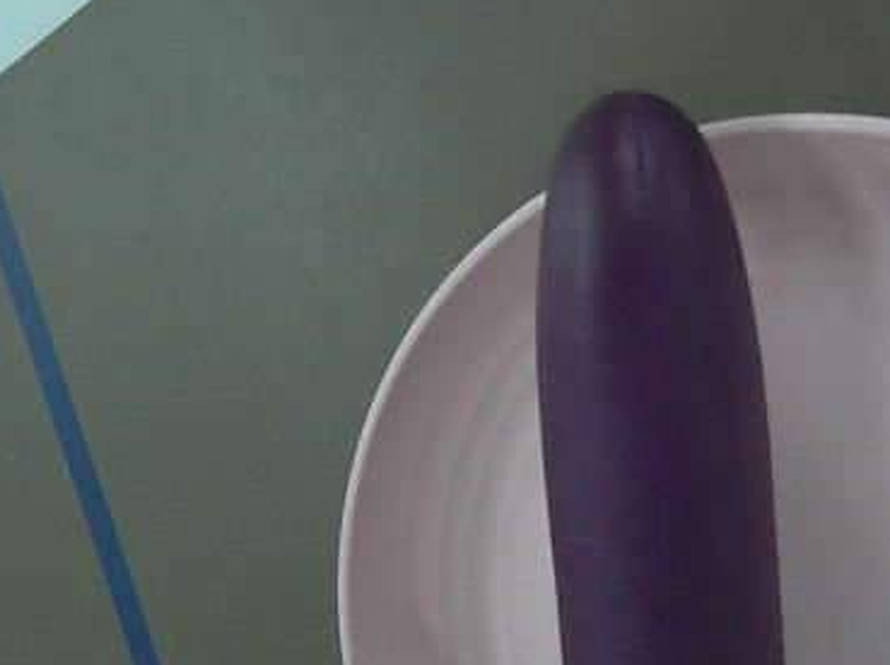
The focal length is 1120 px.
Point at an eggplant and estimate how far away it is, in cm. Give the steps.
Pixel: (657, 478)
Edges: (551, 528), (772, 512)
Span in pixels = √((772 - 551)² + (528 - 512)²) = 222 px
Physical span ≈ 3.9 cm
Distance = focal length · physical span / span in pixels = 1120 · 3.9 / 222 = 19.7 cm
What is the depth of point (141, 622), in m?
0.32
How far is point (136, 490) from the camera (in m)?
0.32
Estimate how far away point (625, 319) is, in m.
0.18
